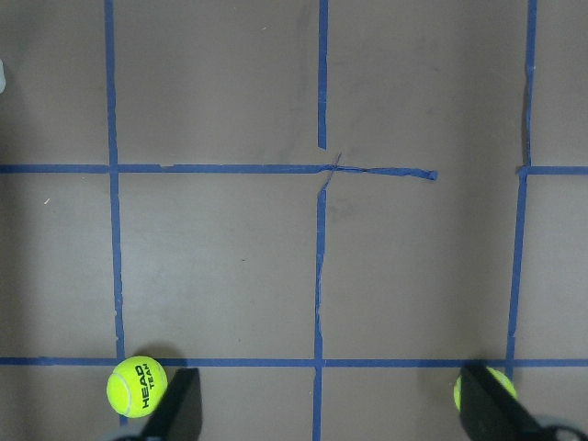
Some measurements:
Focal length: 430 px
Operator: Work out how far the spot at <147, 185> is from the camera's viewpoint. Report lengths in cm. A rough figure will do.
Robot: 50
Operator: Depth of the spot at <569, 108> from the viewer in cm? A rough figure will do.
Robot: 49
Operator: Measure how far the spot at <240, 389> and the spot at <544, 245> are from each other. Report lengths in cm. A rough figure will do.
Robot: 41
